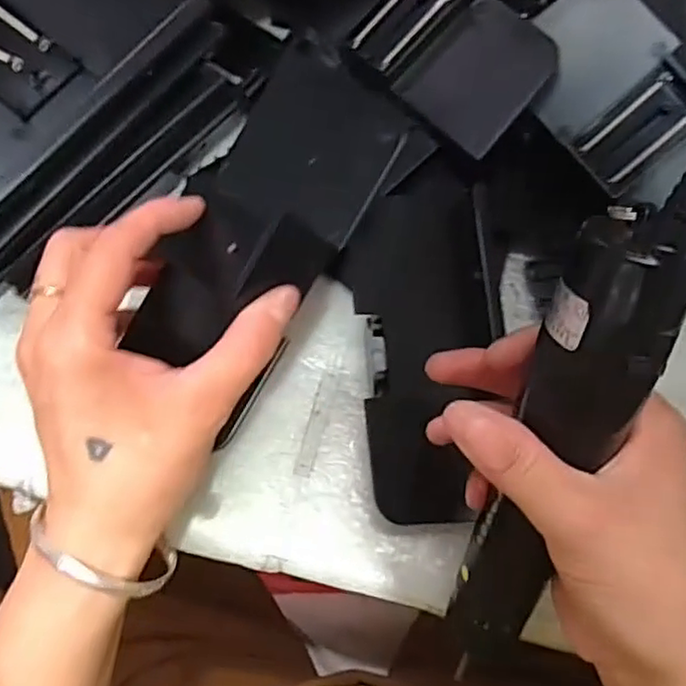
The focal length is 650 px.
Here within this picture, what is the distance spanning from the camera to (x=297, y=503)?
323mm

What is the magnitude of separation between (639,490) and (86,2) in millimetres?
331

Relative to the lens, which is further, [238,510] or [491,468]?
[238,510]

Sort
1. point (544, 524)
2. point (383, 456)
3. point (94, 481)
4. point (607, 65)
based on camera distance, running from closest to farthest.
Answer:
1. point (544, 524)
2. point (94, 481)
3. point (383, 456)
4. point (607, 65)

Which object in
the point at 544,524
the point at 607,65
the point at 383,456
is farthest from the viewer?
the point at 607,65

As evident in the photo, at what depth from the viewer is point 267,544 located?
1.047 feet

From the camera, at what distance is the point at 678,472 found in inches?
8.64

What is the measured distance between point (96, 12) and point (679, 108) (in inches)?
11.34

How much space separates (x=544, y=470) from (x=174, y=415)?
0.13m

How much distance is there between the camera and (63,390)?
223 millimetres

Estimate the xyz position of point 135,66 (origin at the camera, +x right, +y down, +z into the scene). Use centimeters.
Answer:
(-9.8, -13.0, 31.4)

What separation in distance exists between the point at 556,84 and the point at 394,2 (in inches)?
3.80

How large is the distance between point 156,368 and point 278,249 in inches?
2.48

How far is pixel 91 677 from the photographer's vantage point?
0.828ft

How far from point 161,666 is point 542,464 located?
1.135ft

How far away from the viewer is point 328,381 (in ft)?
1.13

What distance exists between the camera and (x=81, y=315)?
226 mm

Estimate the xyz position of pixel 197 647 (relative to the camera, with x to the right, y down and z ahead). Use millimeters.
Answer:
(-99, 208, 439)

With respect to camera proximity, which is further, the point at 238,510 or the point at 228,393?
the point at 238,510

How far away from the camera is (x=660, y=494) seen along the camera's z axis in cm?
21.0

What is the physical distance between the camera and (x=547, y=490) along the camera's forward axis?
0.20m

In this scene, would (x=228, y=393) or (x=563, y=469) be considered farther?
(x=228, y=393)

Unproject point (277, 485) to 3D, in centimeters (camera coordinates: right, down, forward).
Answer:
(-3.3, 7.2, 32.5)
